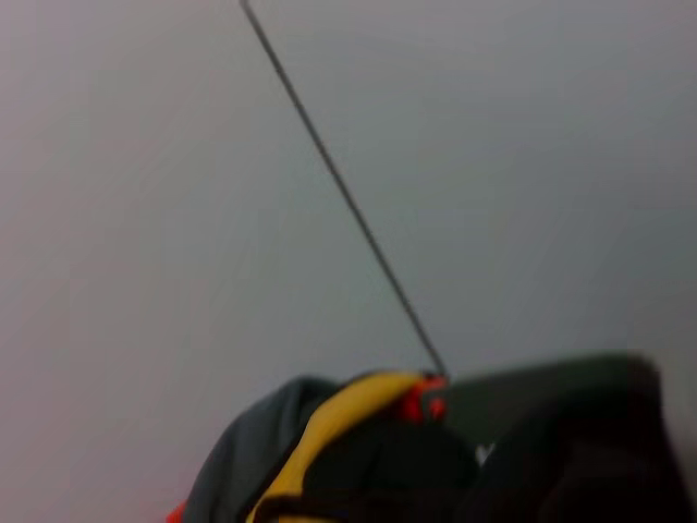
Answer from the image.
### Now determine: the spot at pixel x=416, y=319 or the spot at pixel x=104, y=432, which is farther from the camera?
The spot at pixel x=416, y=319.

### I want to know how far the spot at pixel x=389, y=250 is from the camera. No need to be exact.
454 mm.

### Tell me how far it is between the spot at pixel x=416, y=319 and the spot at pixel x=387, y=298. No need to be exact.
26 mm.

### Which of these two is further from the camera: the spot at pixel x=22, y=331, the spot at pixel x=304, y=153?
The spot at pixel x=304, y=153.

